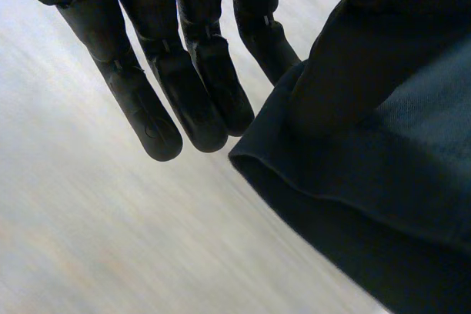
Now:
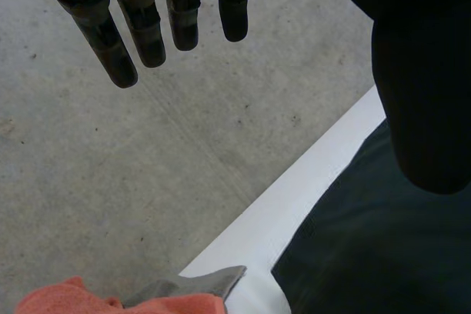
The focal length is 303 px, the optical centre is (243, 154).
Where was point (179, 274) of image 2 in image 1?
out of view
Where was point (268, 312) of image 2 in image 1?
out of view
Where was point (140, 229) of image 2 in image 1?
out of view
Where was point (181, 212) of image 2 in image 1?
out of view
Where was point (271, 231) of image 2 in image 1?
out of view
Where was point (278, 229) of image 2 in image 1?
out of view
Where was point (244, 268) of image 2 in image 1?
out of view
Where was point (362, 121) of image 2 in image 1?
out of view
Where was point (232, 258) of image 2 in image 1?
out of view
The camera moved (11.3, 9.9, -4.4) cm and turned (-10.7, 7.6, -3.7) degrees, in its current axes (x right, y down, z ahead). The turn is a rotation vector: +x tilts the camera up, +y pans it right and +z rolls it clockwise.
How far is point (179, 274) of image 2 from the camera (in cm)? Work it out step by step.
In image 1: out of view, so can't triangulate
Depth ≈ 59.1 cm
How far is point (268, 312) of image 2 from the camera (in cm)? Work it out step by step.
In image 1: out of view, so can't triangulate
Depth ≈ 29.5 cm
